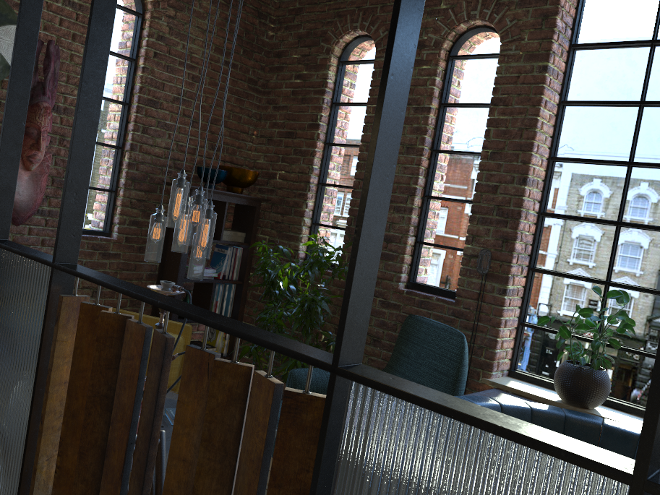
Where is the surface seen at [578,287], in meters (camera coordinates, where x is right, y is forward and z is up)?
(1.45, 3.85, -0.24)

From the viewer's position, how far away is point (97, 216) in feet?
14.3

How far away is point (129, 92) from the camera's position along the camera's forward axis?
4.36 m

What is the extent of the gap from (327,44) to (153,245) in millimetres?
2556

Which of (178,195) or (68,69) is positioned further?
(68,69)

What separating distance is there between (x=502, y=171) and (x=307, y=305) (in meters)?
1.43

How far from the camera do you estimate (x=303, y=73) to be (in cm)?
493

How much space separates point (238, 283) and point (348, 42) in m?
2.01

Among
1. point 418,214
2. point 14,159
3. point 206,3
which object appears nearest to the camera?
point 14,159

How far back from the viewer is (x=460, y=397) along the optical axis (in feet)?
10.7

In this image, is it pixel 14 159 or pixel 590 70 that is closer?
pixel 14 159

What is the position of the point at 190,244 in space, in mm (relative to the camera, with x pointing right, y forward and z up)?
(-616, 2776, 13)

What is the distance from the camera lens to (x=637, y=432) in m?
3.23

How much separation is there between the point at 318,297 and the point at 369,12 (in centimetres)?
209

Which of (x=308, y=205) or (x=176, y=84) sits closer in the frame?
(x=176, y=84)

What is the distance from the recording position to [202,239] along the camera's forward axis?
2.88 m

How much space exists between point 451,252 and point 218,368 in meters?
3.42

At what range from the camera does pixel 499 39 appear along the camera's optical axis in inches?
162

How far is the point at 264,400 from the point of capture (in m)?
0.88

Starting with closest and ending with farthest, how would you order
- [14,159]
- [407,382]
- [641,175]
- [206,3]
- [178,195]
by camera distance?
[407,382] < [14,159] < [178,195] < [641,175] < [206,3]

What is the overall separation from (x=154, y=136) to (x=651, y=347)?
3.40 meters

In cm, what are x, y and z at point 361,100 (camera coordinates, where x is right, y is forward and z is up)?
(22, 474, 109)

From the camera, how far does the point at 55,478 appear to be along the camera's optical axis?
118cm
